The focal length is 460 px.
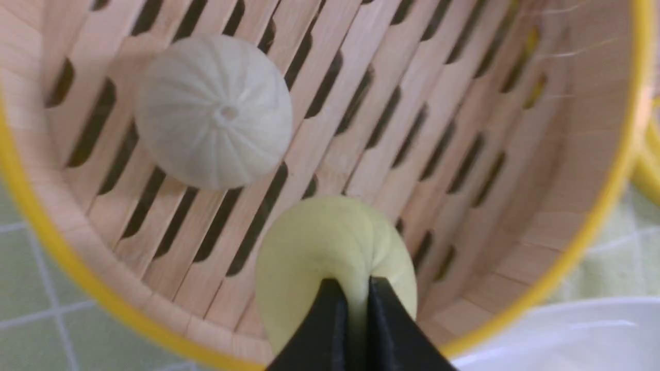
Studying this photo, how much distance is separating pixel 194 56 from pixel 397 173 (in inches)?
3.85

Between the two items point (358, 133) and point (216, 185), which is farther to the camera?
point (358, 133)

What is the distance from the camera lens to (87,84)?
0.163 metres

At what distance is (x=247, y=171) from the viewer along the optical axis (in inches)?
6.10

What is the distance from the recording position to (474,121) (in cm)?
21.1

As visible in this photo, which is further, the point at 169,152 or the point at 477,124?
the point at 477,124

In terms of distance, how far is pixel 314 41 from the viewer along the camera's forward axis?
185 mm

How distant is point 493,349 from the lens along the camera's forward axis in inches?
9.53

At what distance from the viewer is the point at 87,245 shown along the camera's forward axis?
0.151 meters

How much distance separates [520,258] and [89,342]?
19.1 cm

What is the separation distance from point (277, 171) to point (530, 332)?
15.9 cm

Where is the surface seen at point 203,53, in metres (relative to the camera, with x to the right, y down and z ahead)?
(-0.041, -0.044, 0.147)

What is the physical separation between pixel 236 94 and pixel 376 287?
0.078 m

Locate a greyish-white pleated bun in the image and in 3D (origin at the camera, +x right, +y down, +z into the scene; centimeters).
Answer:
(214,111), at (-3.7, -2.5, 14.6)

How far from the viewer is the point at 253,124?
150 mm

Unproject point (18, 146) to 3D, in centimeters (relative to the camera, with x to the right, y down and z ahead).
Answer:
(-9.0, -1.3, 13.4)

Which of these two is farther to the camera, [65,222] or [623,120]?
[623,120]

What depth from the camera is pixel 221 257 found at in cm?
18.7
